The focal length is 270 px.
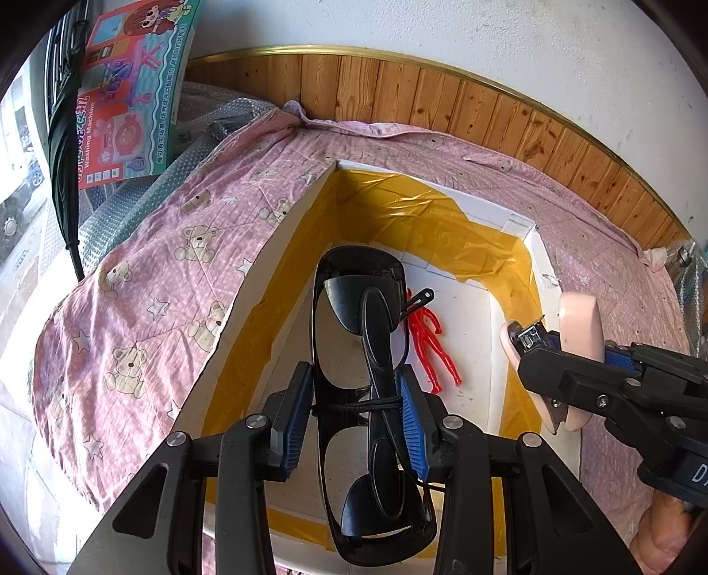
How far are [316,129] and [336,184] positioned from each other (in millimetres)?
421

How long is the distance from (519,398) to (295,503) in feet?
0.682

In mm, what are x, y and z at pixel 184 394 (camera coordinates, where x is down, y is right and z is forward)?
(92, -163, 214)

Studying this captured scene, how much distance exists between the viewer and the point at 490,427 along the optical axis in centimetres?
22.5

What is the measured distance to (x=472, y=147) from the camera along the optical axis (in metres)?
0.534

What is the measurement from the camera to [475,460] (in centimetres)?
6.0

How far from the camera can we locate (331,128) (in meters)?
0.562

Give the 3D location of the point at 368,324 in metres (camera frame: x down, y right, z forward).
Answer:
(0.010, 0.006, 0.115)

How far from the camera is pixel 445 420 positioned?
0.079 metres

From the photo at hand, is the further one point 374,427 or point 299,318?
point 299,318

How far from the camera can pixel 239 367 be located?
176mm

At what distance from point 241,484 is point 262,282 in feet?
0.483

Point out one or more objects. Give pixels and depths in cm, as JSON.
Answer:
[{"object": "open white box", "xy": [247, 283], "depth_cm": 16.0}]

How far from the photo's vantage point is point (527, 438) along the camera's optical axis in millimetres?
64

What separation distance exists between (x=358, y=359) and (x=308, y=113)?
627mm

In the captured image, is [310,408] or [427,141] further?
[427,141]

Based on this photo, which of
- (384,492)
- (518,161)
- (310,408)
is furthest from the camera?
(518,161)

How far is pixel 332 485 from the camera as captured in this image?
18.5 centimetres
